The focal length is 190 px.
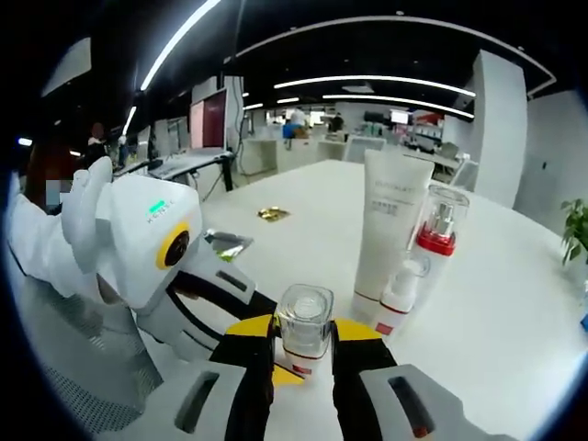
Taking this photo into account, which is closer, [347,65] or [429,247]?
[429,247]

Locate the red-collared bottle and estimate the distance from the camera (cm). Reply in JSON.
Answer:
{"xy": [436, 230], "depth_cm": 13.7}

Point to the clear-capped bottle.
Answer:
(303, 323)

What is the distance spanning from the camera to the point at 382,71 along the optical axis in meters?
3.043

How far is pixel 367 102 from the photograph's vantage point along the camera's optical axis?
13.635ft

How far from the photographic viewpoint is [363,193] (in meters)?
0.611

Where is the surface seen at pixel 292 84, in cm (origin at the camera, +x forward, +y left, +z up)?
(396.7, 33.0, 373.3)

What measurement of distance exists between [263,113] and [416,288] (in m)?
5.597

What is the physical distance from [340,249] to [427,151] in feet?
9.986

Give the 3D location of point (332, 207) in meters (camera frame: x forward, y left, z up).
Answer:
(0.513, -0.071, 0.059)

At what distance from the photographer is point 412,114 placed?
385.5 centimetres

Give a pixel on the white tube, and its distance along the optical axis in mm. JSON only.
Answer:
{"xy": [386, 225], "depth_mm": 163}

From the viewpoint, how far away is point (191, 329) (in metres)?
0.099

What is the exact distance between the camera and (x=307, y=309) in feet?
0.340

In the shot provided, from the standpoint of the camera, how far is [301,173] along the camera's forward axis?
2.720ft

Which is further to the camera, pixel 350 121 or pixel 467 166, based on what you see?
pixel 350 121

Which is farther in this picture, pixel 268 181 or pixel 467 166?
pixel 467 166

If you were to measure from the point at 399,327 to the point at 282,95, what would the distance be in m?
5.626

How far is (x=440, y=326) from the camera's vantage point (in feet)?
0.617

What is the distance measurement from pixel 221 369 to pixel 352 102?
5.596 m
